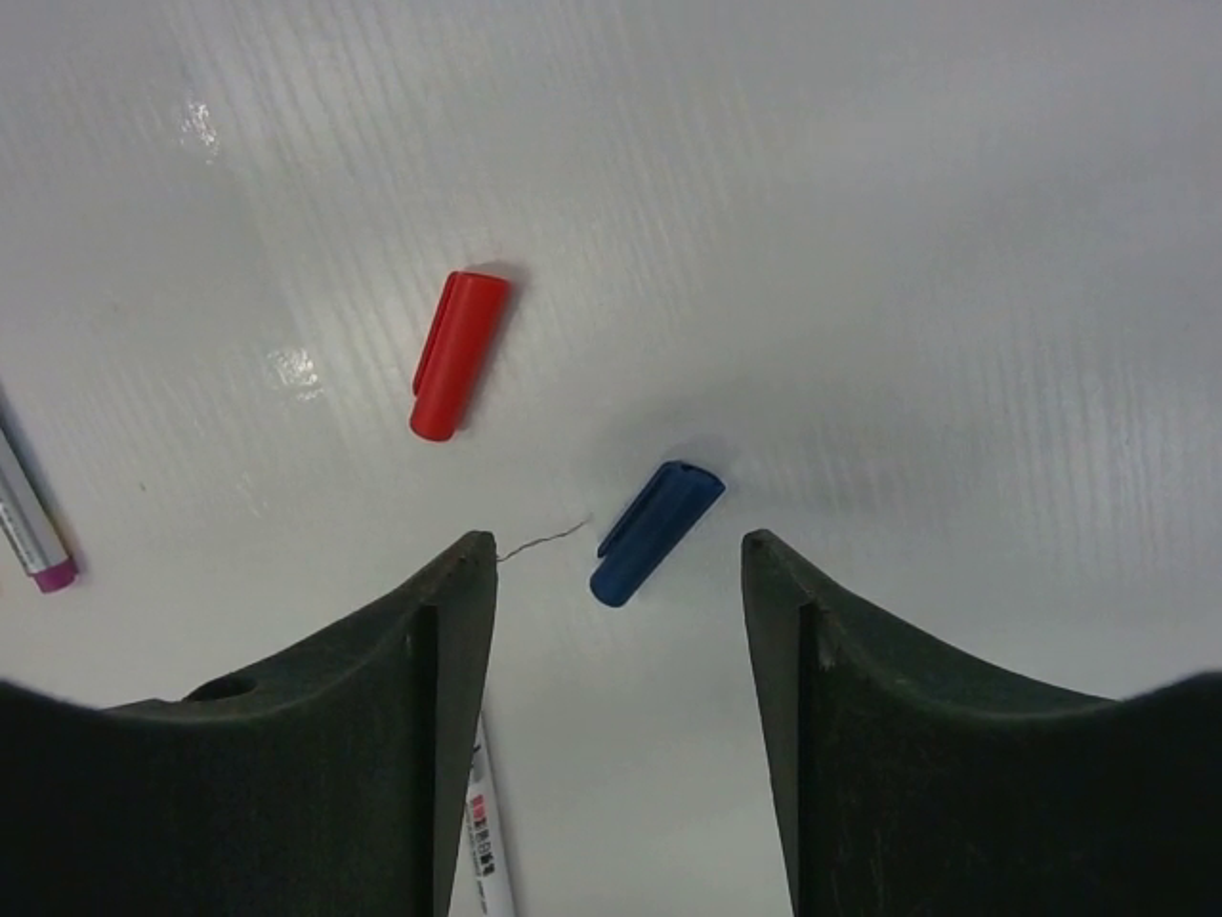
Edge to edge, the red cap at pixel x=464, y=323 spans 14 mm.
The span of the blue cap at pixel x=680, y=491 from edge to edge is 14 mm.
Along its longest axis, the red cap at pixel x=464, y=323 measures 40 mm.
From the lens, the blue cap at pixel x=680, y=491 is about 171 mm away.
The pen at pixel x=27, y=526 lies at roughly 209 mm from the camera.
